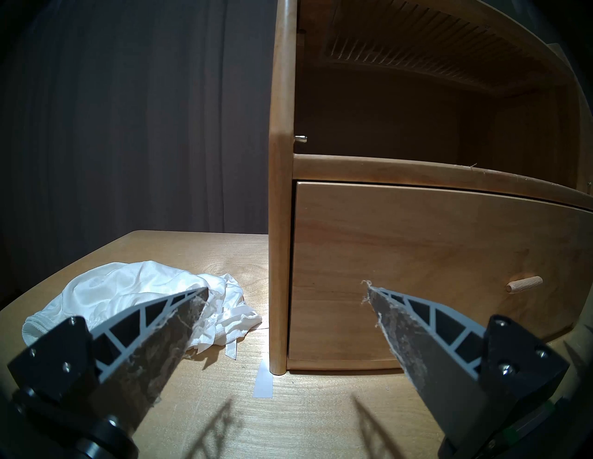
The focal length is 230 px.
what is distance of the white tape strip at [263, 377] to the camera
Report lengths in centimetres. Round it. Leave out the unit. 17
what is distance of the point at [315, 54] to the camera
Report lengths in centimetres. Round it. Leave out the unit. 29
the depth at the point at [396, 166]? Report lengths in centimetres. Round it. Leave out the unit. 13
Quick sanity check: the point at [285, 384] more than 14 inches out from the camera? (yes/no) No
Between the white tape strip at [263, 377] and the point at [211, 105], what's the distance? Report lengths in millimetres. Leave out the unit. 1042
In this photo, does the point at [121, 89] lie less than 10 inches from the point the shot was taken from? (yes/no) No
